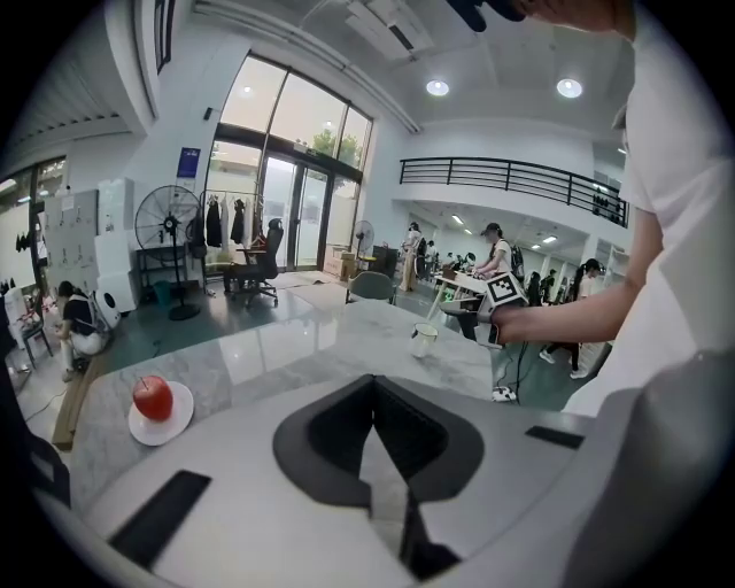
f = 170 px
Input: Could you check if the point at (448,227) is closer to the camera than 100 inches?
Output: no
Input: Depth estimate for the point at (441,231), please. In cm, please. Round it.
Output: 595
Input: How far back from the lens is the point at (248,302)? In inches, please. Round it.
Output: 81
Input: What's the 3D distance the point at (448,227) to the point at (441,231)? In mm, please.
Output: 283
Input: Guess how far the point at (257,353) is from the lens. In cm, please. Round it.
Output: 41
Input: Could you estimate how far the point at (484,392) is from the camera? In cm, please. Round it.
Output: 40
